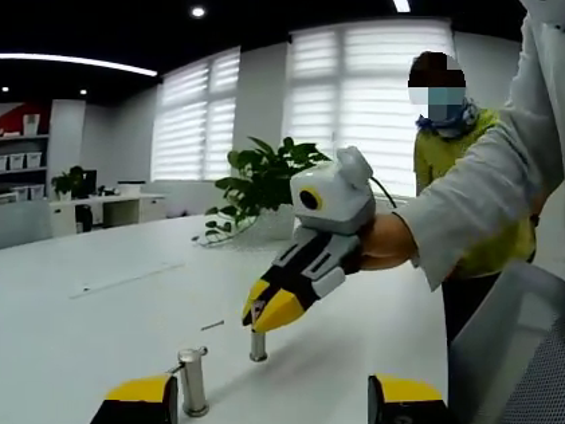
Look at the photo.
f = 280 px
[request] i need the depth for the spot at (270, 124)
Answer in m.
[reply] 2.89 m
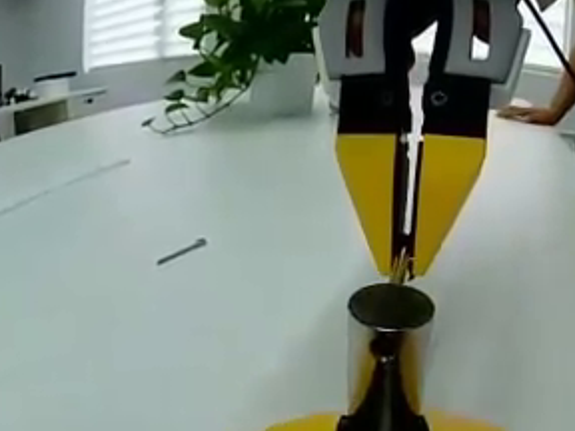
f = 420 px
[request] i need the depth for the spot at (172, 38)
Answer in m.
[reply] 3.07 m
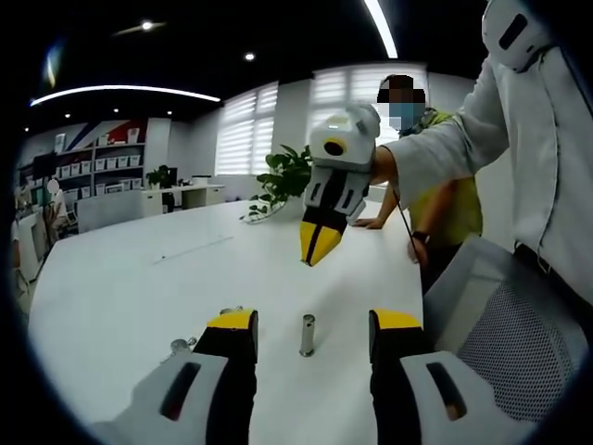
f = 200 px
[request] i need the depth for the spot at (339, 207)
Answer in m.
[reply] 0.23 m
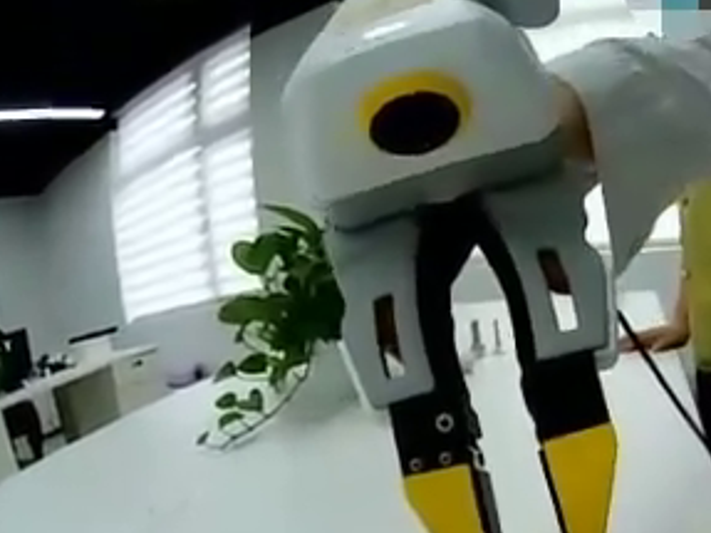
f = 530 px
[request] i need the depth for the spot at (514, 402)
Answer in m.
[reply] 0.69 m
